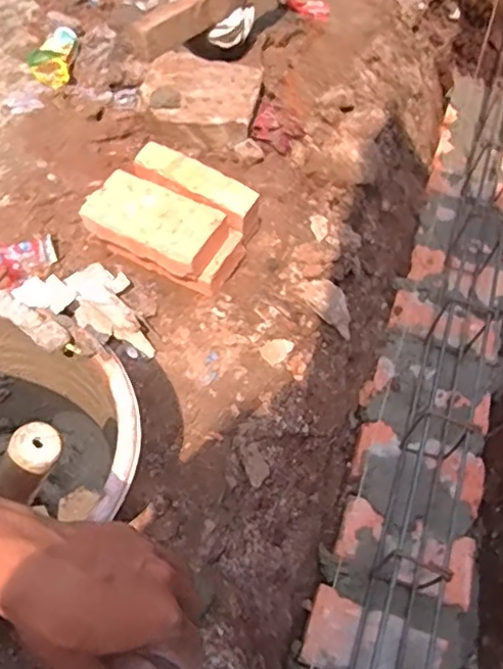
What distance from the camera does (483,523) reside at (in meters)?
0.874

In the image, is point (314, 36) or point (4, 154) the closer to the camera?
point (4, 154)

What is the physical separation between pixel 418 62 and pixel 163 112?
61.7 cm

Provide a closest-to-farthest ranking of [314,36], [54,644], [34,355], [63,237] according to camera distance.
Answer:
[54,644] < [34,355] < [63,237] < [314,36]

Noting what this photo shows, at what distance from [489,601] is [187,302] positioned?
58.2 centimetres

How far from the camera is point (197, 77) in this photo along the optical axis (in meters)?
1.007

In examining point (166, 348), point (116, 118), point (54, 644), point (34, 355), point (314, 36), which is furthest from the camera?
point (314, 36)

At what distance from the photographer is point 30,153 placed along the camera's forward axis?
3.177 ft

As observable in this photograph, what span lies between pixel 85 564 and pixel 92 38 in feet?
3.329

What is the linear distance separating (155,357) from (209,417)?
4.39 inches

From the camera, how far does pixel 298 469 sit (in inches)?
31.73

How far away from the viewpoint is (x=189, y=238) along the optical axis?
797mm

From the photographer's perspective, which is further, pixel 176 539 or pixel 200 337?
pixel 200 337

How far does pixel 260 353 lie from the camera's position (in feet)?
2.654

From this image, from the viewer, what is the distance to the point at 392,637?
75.6cm

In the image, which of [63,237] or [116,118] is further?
[116,118]

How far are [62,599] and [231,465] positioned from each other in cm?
44.6

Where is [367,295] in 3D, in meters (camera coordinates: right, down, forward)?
(0.194, -0.065, 1.006)

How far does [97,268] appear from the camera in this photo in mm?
864

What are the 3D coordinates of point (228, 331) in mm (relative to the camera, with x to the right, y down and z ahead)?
(-32, -4, 831)

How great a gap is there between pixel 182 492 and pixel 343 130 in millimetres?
658

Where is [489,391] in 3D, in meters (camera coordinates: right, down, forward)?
(0.383, 0.092, 0.969)

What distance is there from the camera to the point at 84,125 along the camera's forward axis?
101.6cm
